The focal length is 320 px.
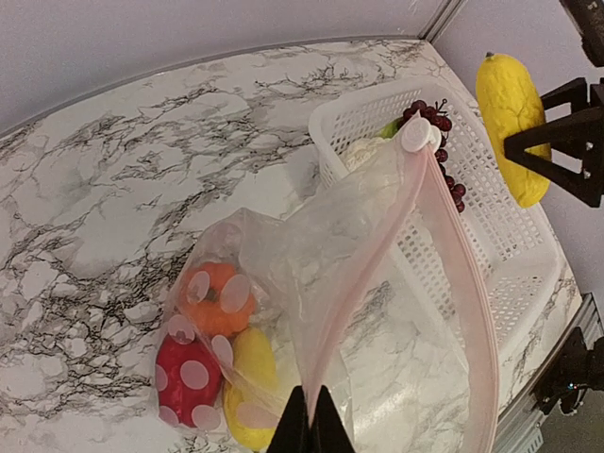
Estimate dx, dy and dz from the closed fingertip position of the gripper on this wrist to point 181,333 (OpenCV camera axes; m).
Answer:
(-0.118, 0.040, 0.177)

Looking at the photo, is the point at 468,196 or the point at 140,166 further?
the point at 468,196

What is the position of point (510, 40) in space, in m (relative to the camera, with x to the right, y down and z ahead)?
(0.425, -0.404, 0.492)

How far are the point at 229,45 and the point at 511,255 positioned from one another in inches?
22.73

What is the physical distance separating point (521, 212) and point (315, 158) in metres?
0.31

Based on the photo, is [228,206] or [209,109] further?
[209,109]

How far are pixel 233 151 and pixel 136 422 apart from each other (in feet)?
1.15

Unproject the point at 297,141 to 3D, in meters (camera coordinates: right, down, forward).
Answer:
(-0.014, -0.128, 0.433)

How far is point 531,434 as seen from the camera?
0.37m

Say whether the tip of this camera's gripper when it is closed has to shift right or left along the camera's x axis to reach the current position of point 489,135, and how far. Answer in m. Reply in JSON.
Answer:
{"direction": "right", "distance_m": 0.132}

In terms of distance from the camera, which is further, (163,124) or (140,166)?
(163,124)

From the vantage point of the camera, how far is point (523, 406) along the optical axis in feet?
1.27

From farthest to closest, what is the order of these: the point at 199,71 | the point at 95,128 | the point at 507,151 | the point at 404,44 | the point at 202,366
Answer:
the point at 404,44, the point at 199,71, the point at 95,128, the point at 202,366, the point at 507,151

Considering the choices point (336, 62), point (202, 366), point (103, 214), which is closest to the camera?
point (202, 366)

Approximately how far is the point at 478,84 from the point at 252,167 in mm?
288

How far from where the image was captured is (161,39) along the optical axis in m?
0.39

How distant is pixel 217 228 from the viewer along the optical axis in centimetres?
35.5

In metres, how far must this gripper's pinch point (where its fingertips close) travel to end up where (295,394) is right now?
0.01

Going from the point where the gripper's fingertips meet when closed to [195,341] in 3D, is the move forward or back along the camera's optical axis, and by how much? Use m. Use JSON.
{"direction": "forward", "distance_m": 0.175}

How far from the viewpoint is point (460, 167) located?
1.506 feet

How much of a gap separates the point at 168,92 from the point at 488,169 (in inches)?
19.26

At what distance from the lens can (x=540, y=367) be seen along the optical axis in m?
0.42

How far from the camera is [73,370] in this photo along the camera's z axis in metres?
0.26

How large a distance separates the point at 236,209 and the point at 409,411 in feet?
1.09

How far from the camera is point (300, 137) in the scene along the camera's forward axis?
436 mm

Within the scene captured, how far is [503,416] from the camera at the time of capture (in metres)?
0.37

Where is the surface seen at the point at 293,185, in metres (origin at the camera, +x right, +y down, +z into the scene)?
(-0.019, -0.061, 0.407)
